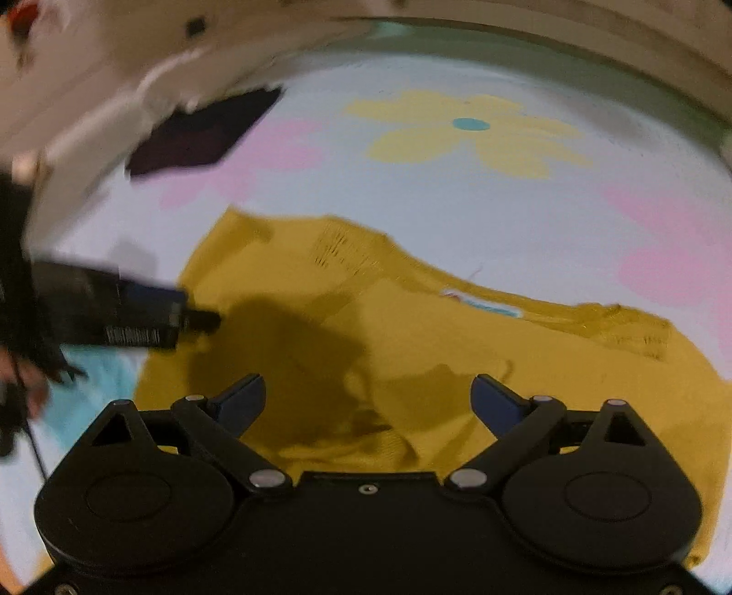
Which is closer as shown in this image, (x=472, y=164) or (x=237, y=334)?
(x=237, y=334)

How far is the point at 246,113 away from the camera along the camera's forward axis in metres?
0.417

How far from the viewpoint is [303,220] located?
0.270 metres

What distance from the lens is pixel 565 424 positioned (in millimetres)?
79

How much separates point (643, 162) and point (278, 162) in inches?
17.60

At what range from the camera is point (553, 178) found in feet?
0.922

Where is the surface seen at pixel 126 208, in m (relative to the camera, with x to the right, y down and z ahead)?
(-0.310, -0.122, 0.334)

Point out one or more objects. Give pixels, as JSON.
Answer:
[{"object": "wooden headboard", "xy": [549, 27]}]

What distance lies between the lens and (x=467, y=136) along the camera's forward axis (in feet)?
1.099

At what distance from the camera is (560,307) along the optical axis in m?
0.200

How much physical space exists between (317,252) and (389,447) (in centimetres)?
14.6

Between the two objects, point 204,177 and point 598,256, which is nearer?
point 598,256

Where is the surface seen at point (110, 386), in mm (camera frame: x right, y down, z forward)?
(-193, 59, 191)

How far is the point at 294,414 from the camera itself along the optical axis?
0.176 metres

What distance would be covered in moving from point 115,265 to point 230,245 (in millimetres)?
150

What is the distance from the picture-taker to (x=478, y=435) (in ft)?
0.521

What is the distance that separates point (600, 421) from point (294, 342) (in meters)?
0.170

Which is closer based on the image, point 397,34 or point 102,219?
point 102,219
